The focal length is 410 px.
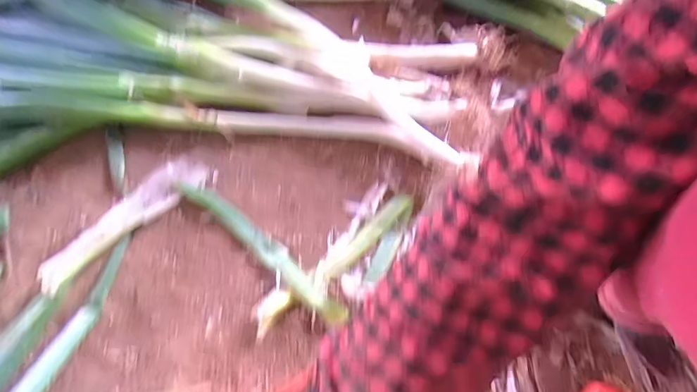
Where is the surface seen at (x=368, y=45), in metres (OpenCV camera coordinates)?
(0.028, -0.206, 0.562)

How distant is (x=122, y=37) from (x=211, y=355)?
0.45m

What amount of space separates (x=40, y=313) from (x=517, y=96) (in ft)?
2.09

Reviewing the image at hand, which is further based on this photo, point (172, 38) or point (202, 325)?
point (172, 38)

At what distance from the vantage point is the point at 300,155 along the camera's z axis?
1.746ft

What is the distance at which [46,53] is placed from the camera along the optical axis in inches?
21.78

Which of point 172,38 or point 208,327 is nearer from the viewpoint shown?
point 208,327

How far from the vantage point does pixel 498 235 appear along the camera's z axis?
0.21 m

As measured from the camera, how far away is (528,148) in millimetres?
197

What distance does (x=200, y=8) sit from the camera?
62.1 centimetres

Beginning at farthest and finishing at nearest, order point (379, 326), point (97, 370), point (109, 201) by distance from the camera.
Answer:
point (109, 201) → point (97, 370) → point (379, 326)

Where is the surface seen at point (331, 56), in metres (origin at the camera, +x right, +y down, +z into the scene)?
(-0.023, -0.186, 0.544)

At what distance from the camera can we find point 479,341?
0.740 ft

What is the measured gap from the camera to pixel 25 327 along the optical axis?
41.7cm

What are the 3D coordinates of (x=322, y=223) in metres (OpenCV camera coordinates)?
(-0.031, 0.033, 0.497)

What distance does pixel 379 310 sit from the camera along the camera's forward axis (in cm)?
24.5

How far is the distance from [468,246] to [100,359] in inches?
15.82

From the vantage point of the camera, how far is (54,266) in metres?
0.44

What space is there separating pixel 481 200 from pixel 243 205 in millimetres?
357

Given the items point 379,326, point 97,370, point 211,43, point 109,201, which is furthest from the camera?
point 211,43

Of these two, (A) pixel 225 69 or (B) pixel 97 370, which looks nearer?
(B) pixel 97 370

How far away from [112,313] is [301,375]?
0.21m

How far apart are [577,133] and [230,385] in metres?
0.39
